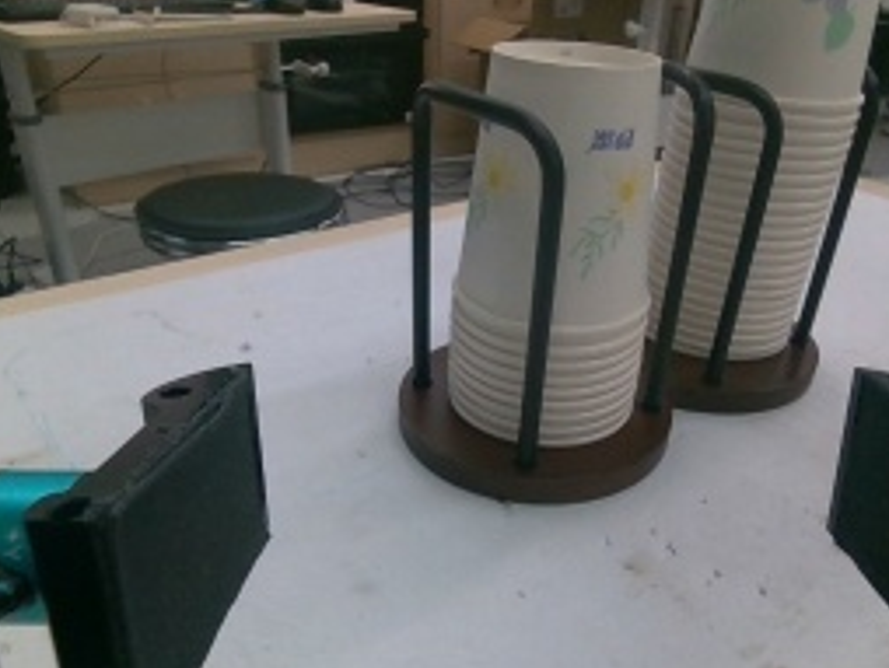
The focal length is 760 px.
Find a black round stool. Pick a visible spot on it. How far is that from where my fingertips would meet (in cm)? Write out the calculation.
Where the fingertips would meet: pixel (544, 452), depth: about 11.4 cm
Black round stool: pixel (208, 215), depth: about 110.5 cm
Forward = object depth - fingertip depth = 110.5 - 11.4 = 99.1 cm
Right of the fingertips: about -40.6 cm
Down from the fingertips: about -28.1 cm
Straight-line distance = sqrt(forward^2 + right^2 + down^2) = sqrt(99.1^2 + (-40.6)^2 + (-28.1)^2) = 110.7 cm
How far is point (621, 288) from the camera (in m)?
0.255
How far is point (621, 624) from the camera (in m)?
0.220
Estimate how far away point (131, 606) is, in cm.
7.0
